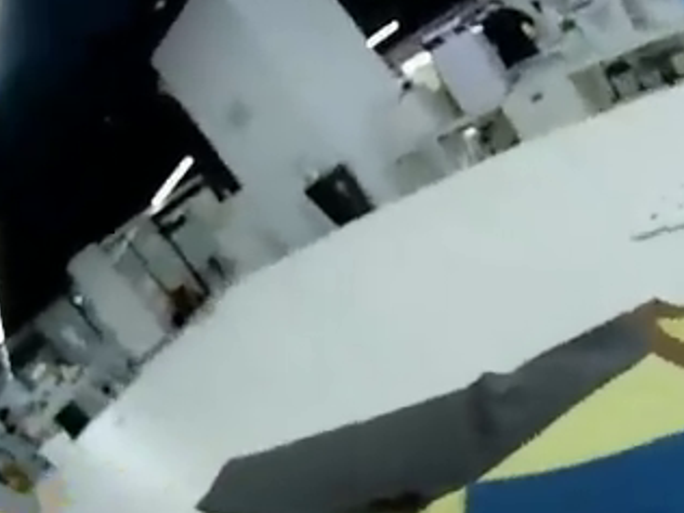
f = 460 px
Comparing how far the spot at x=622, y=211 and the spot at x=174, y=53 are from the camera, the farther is the spot at x=174, y=53.
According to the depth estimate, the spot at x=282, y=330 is 859 mm from the camera.
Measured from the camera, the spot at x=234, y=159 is 3428 mm away.
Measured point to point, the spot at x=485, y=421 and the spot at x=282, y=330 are 602 mm apart.
